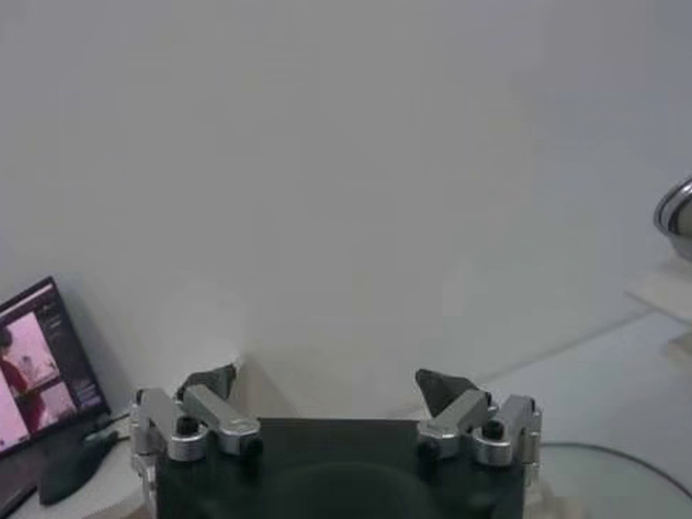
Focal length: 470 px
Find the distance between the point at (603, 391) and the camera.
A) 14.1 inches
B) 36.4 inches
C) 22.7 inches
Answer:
C) 22.7 inches
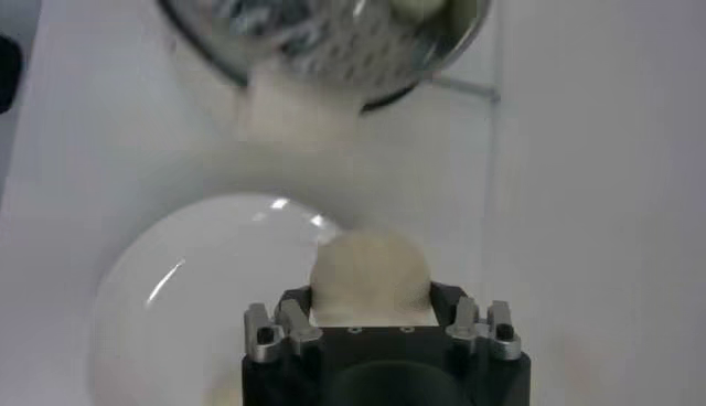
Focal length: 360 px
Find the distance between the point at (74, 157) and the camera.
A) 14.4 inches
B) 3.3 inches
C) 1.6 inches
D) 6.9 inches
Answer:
A) 14.4 inches
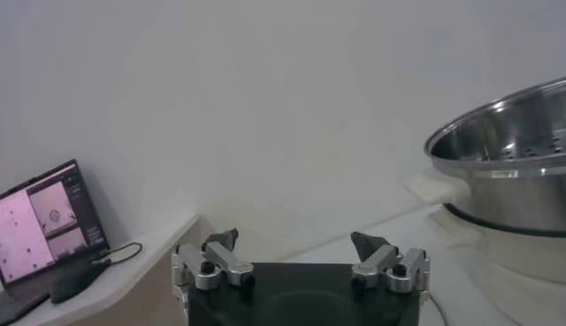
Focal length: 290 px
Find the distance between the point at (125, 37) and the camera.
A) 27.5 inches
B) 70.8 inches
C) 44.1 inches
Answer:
A) 27.5 inches
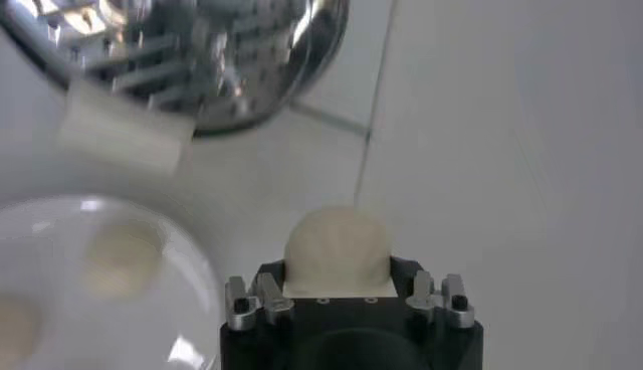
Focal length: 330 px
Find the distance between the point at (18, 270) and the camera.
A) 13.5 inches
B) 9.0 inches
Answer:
A) 13.5 inches
